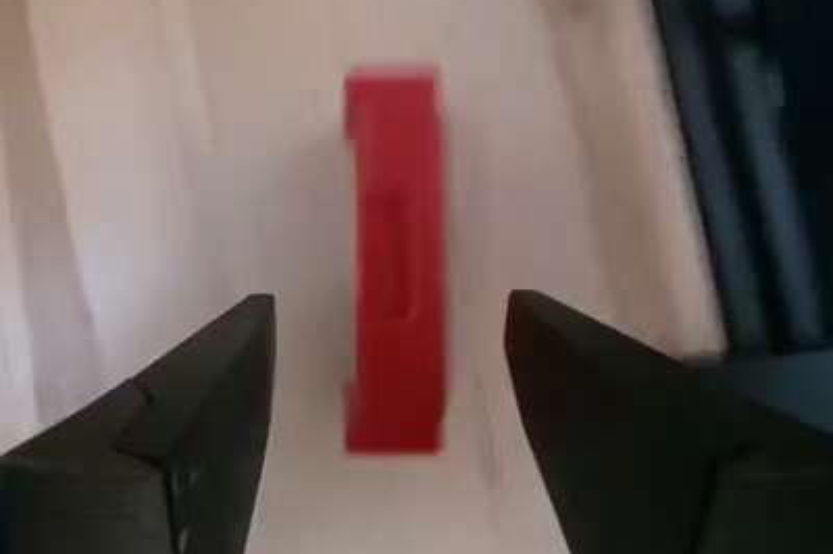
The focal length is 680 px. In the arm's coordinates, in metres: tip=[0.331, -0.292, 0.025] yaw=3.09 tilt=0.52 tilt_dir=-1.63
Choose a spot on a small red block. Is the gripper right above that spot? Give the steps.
Small red block: pixel (394, 248)
Going straight down, the gripper lands at: (398, 322)
Offset right in the image ≈ -0.001 m
Offset up in the image ≈ 0.012 m
Image right, in the arm's axes = (cos(yaw), sin(yaw)) = (cos(3.09), sin(3.09)) = (-0.999, 0.052)
Image up, in the arm's axes = (-sin(yaw), cos(yaw)) = (-0.052, -0.999)
Move = offset right · image right + offset up · image up = -0.001 · (-0.999, 0.052) + 0.012 · (-0.052, -0.999) = (0.000, -0.012) m
Goal = tip + move = (0.331, -0.292) + (0.000, -0.012) = (0.331, -0.304) m
Length of the move = √(0.000² + (-0.012)²) = 0.012 m
Lined up (within 0.02 m)? 0.012 < 0.02, so yes
